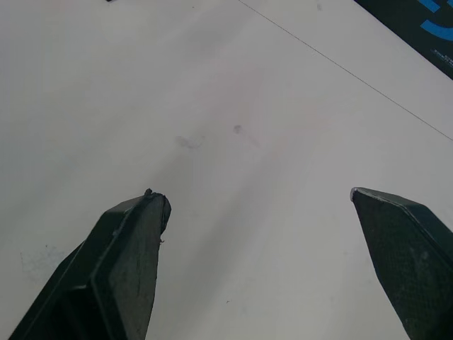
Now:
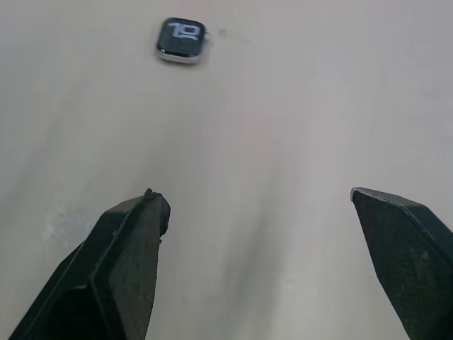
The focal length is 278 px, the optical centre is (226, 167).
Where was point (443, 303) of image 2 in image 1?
on the gripper
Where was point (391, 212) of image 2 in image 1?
on the gripper
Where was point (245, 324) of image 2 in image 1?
out of view
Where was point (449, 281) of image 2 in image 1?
on the gripper
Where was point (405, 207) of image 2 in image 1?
on the gripper
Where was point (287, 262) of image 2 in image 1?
out of view
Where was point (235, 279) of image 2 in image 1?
out of view
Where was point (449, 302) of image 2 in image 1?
on the gripper
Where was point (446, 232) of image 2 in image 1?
on the gripper
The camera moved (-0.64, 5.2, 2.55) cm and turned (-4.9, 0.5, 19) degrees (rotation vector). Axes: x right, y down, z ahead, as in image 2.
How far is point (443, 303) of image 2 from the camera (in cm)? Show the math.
In image 1: it moves with the camera, so can't triangulate
Depth by eye: about 5.9 cm
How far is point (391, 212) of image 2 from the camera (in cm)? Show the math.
In image 1: it moves with the camera, so can't triangulate
Depth by eye: about 7.6 cm
